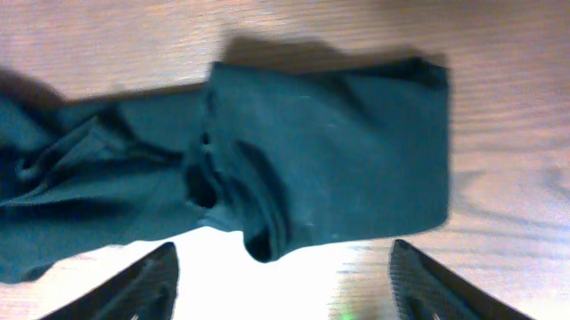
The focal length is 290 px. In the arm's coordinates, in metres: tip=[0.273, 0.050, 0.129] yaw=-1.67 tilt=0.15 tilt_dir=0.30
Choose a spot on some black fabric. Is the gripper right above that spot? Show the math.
Black fabric: at (296, 159)
Going straight down, the gripper lands at: (292, 165)
Error right in the picture ≈ 0.003 m
Error up in the picture ≈ 0.004 m
Picture right, in the arm's axes = (cos(yaw), sin(yaw)) = (cos(-1.67), sin(-1.67)) = (-0.099, -0.995)
Picture up, in the arm's axes = (-sin(yaw), cos(yaw)) = (0.995, -0.099)
Move = error right · picture right + error up · picture up = 0.003 · (-0.099, -0.995) + 0.004 · (0.995, -0.099) = (0.004, -0.003) m
New position = tip + move = (0.273, 0.050) + (0.004, -0.003) = (0.277, 0.047) m
Distance to move = √(0.004² + (-0.003)²) = 0.005 m
Lined up (within 0.02 m)? 0.005 < 0.02, so yes
